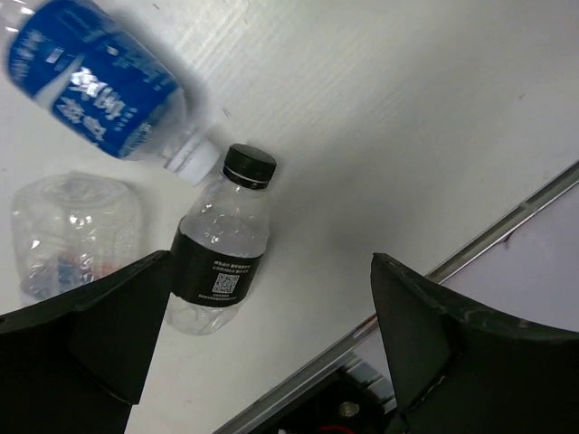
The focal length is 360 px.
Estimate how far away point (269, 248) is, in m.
0.28
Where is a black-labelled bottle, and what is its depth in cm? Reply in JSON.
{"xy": [218, 249], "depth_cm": 22.0}
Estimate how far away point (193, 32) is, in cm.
22.5
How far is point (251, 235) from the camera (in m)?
0.23
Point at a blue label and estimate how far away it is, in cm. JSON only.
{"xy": [73, 61], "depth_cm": 17.7}
